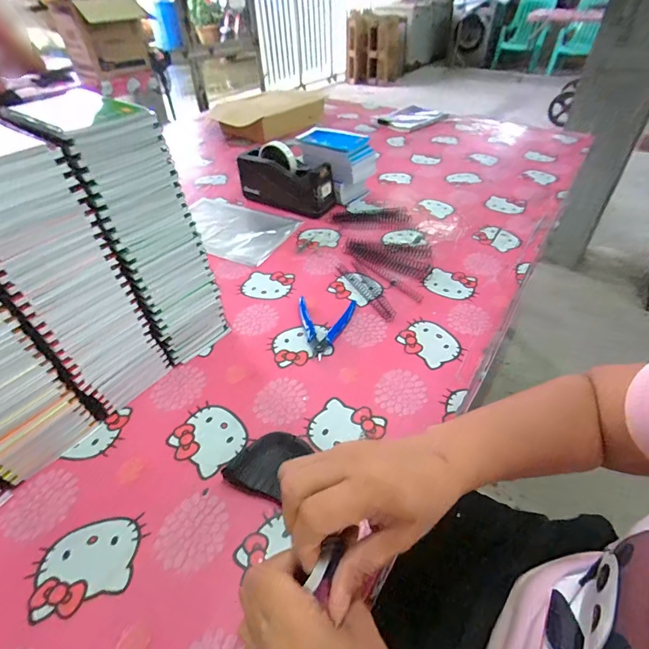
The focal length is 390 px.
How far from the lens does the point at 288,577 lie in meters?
0.214

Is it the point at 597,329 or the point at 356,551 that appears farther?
the point at 597,329

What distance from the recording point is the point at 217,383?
48.2cm

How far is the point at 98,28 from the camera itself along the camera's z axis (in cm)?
174.3

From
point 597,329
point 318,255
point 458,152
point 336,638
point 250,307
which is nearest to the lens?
point 336,638

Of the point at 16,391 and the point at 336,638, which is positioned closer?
the point at 336,638

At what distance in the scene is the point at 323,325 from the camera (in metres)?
0.555

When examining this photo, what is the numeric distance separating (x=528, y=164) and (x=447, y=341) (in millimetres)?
666

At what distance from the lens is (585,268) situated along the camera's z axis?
2.100 m

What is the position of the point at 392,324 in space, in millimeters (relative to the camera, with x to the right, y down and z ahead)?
(98, 0, 553)

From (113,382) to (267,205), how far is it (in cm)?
50.7

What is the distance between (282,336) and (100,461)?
0.844ft

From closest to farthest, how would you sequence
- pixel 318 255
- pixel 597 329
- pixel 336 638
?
pixel 336 638 → pixel 318 255 → pixel 597 329

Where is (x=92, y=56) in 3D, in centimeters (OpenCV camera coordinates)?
(-106.8, -123.4, 177.8)

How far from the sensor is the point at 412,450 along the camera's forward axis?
24.6 cm

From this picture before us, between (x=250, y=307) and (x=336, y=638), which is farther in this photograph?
(x=250, y=307)

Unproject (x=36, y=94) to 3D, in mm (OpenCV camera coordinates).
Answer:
(-1284, -1024, 1718)

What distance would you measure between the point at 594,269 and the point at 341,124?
1.690m

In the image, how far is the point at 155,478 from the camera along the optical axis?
39.7cm

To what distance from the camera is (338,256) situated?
67.7 centimetres

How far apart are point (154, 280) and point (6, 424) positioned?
0.191 meters

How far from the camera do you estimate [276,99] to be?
1.181 m

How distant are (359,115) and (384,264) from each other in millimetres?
884
